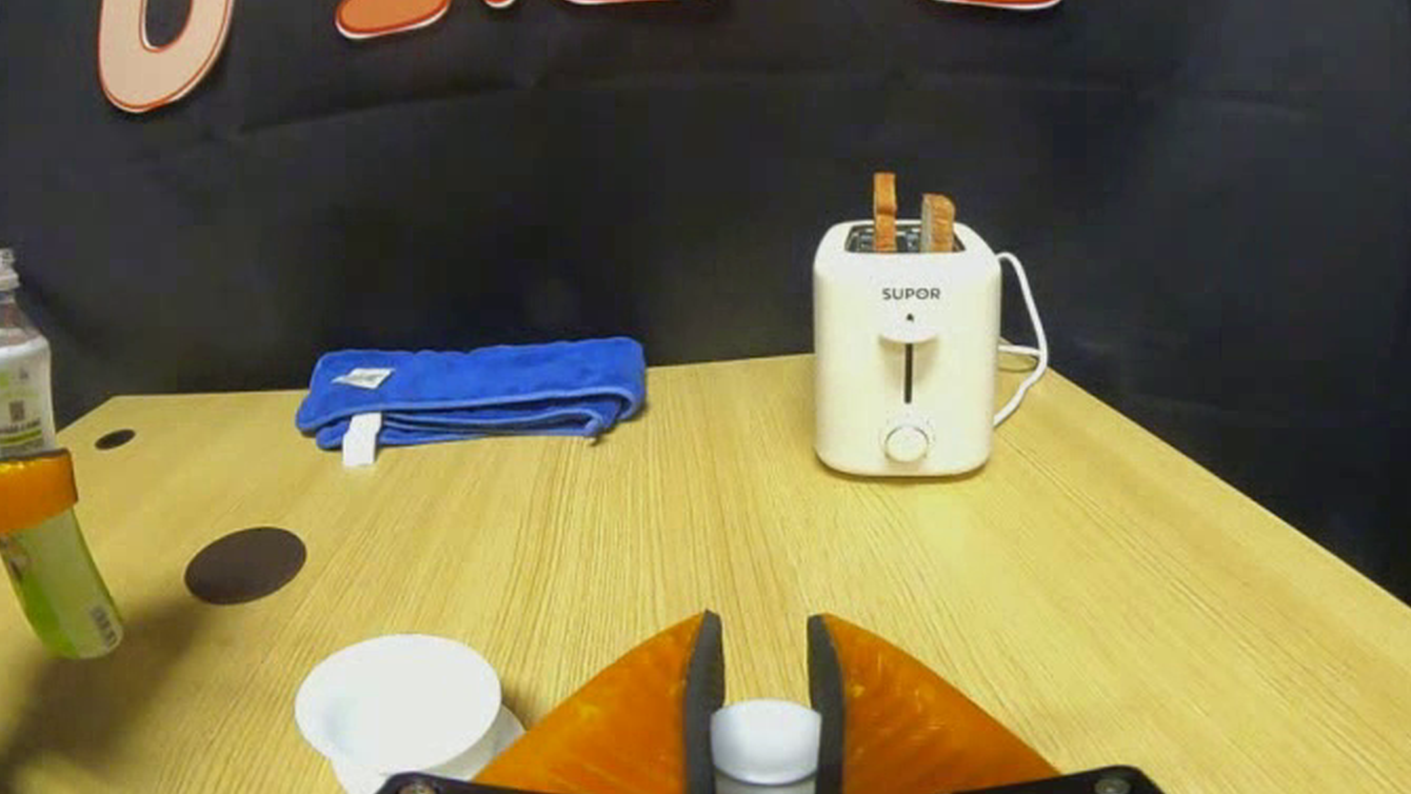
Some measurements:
A tool is carried from the cup seen at x=399, y=712 straight over to the toaster seen at x=904, y=302. Does it head right or left in the picture?
Right.
In 'from the camera, the toaster seen at x=904, y=302 is on the ___ of the cup seen at x=399, y=712', which option is incorrect, left or right?
Left.
If this photo were turned upside down, which would then appear higher in it: the toaster seen at x=904, y=302 or the cup seen at x=399, y=712?
The cup.
